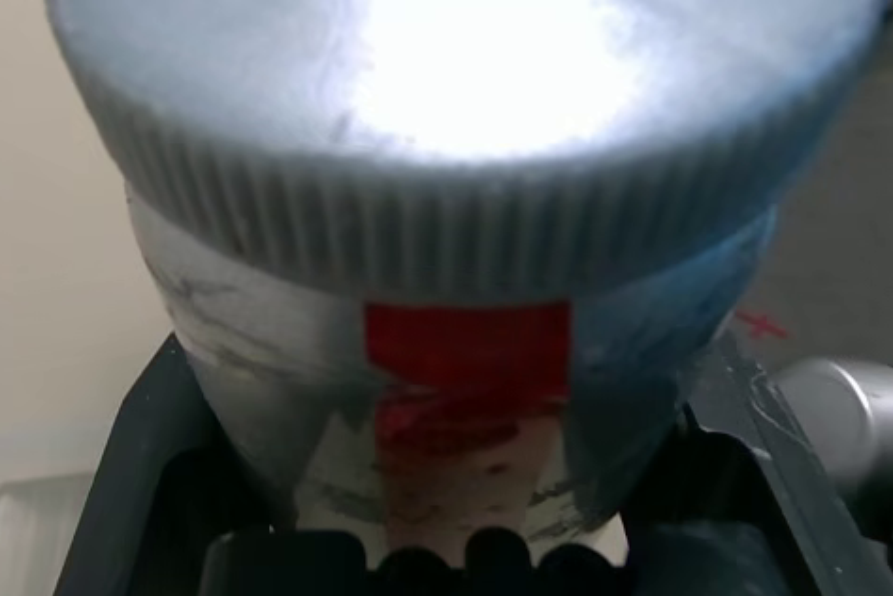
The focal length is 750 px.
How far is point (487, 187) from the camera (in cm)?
4.5
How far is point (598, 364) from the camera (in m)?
0.060
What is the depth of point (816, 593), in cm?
6.5
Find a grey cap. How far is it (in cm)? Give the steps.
Pixel: (494, 40)
Edge pixels: (59, 40), (869, 40)
Span in pixels = 869 - 59 = 810 px
True span ≈ 5.5 cm
Distance = focal length * true span / span in pixels = 750 * 5.5 / 810 = 5.1 cm
